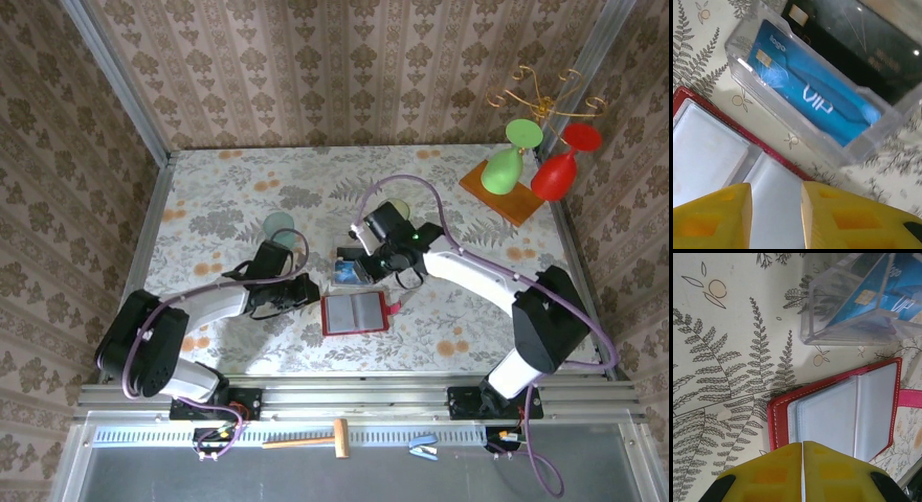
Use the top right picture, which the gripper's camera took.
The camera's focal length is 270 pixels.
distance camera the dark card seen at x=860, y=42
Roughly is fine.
about 6 inches

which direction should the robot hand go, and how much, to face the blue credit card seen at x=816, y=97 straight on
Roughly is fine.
1 inch to the right; 0 inches up

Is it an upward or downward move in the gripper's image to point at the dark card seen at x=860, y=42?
up

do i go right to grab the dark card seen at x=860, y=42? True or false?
true

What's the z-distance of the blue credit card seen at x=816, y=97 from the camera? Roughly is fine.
about 6 inches

